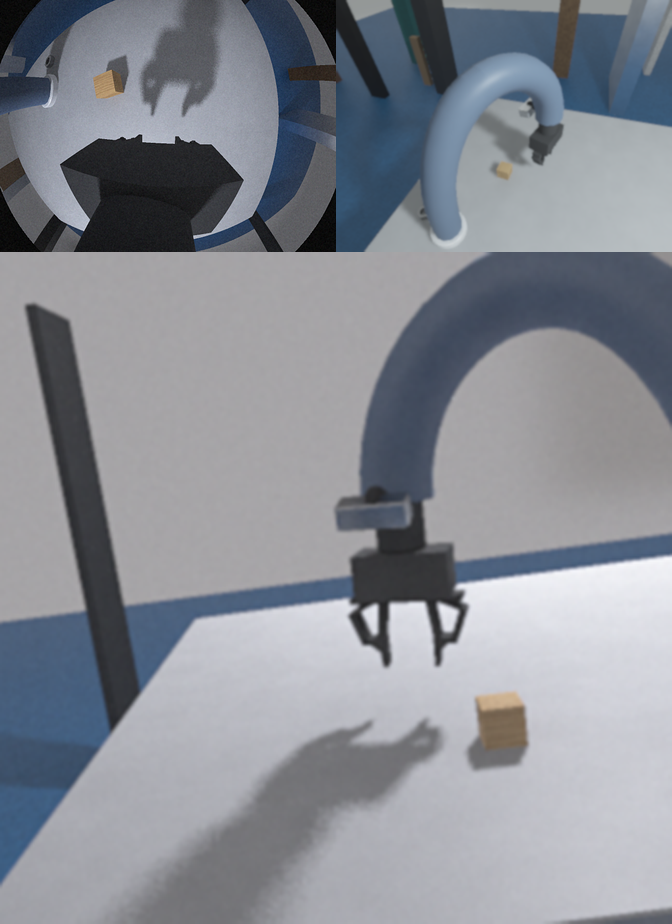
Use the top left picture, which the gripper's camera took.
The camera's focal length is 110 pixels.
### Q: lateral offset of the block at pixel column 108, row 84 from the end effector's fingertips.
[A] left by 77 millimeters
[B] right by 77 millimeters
A

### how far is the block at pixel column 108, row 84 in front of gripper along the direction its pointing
7 millimeters.

